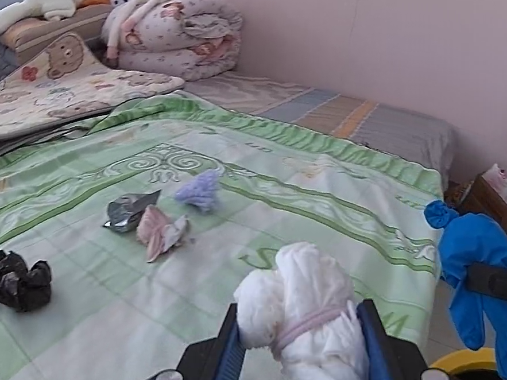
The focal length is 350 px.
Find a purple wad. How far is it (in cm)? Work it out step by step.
Position in the image: (200, 190)
Endpoints: (192, 206), (209, 169)
Span in pixels = sqrt((209 - 192)^2 + (206 - 169)^2) = 41 px
Physical span: about 6.2 cm
Depth = focal length * physical span / span in pixels = 350 * 6.2 / 41 = 52.9 cm
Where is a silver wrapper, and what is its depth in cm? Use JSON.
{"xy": [131, 209], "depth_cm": 44.4}
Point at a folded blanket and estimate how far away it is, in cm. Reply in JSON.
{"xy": [36, 105], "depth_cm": 84.4}
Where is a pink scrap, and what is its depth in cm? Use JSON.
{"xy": [159, 232], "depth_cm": 43.0}
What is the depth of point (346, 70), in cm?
161.5
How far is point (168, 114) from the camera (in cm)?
98.1
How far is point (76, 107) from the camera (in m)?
0.816
